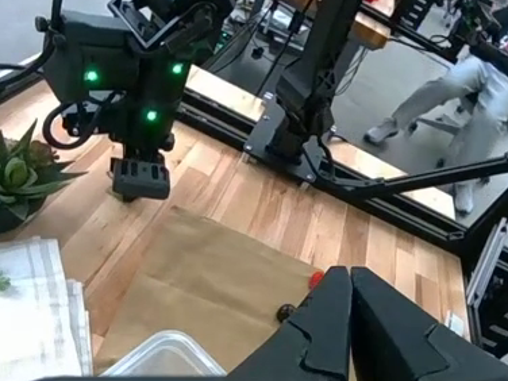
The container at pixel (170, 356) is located 32.5 cm from the end effector's fingertips.
